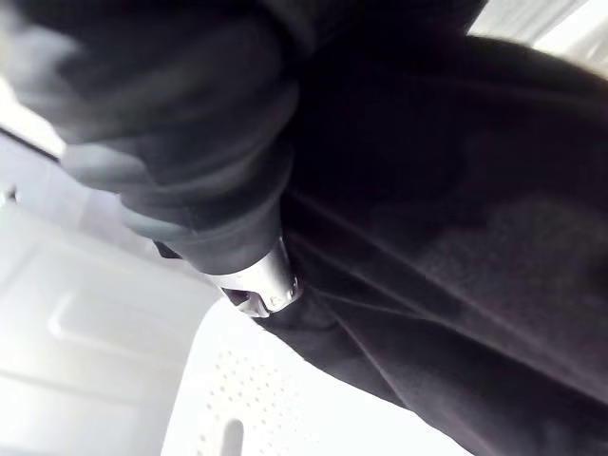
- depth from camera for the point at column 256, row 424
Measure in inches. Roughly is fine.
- Approximately 9 in.
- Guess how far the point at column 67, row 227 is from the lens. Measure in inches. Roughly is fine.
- It's about 12 in away.
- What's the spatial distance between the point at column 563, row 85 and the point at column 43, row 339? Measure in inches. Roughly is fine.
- Best guess: 14 in.
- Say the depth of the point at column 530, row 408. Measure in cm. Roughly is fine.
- It's 7 cm away.
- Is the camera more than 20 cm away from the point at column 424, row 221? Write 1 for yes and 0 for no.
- 0
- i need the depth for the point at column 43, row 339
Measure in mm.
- The camera is 243 mm from the point at column 43, row 339.
